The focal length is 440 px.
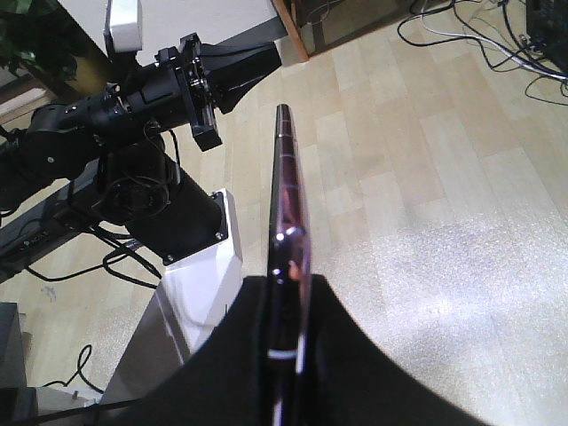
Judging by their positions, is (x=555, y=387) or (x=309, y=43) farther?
(x=309, y=43)

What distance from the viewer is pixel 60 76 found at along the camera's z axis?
2.534 meters

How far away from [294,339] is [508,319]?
1.164 m

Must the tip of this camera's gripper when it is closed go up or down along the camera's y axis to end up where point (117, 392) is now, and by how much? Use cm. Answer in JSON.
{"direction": "down", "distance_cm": 20.6}

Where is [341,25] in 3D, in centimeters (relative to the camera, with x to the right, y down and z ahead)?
(26.3, -84.9, 214.3)

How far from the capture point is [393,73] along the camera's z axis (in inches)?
69.88

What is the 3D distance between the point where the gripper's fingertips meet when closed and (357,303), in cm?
119.0

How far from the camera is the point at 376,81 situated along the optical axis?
5.877ft

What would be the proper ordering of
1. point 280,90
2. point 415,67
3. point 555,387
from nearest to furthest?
point 555,387 → point 415,67 → point 280,90

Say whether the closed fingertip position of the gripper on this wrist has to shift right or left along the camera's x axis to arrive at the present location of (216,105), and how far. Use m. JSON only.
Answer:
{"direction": "left", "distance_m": 0.059}

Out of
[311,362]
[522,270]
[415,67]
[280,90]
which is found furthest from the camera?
[280,90]

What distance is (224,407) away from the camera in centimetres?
6.2

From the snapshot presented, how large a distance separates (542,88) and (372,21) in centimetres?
88.0

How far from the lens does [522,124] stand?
4.564 feet

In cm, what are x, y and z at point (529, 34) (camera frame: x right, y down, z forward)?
(83.9, -57.6, 154.0)

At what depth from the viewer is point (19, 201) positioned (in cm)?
44.0

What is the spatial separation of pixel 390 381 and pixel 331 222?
140.2cm

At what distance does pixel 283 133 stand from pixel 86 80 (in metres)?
2.849

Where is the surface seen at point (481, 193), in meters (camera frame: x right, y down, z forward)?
(0.576, -0.020, 1.313)

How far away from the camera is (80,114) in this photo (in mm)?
384

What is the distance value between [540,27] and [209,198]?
139.8 cm

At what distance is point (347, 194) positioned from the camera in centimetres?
150.7

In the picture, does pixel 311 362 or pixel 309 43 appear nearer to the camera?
pixel 311 362

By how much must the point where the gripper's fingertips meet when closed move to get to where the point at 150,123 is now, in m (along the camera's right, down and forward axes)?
(-0.118, -0.096, 0.259)

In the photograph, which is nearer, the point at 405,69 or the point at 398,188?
the point at 398,188

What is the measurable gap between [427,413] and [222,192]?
1.776 feet

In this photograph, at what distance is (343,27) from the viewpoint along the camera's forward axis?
6.961ft
